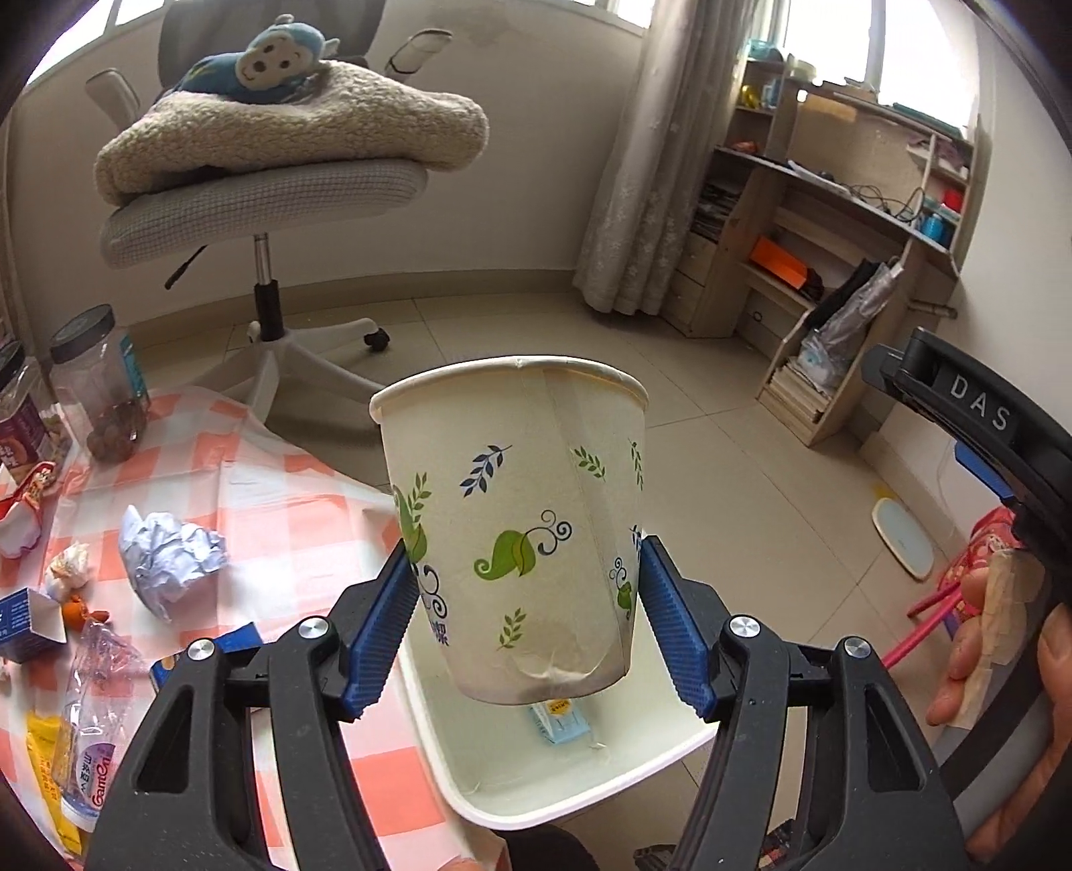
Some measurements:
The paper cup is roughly 6.1 centimetres across.
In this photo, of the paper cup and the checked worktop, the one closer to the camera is the paper cup.
